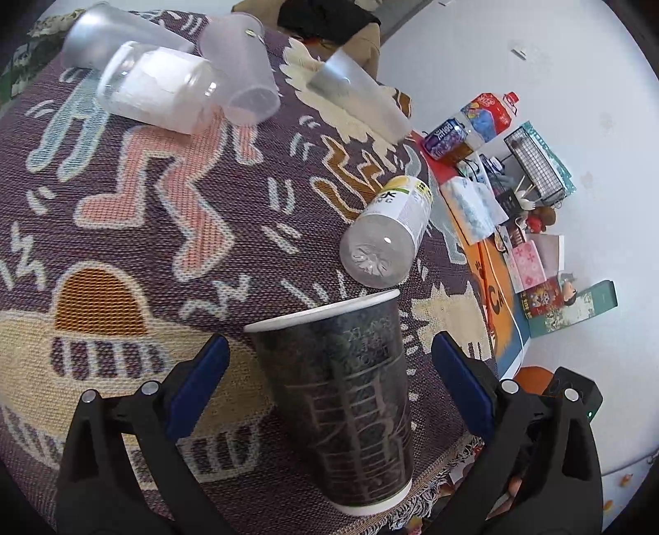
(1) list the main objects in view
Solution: cups, plastic bottle, clear jar, patterned cloth, boxes, wire basket, gripper
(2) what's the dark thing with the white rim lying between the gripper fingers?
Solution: It's a disposable cup with a dark printed pattern.
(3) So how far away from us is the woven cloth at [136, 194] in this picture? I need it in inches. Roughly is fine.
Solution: 5
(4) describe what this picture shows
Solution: A two-fingered gripper is over a patterned woven cloth scattered with cups and clear containers, with a cluttered surface against a white wall off to the right.
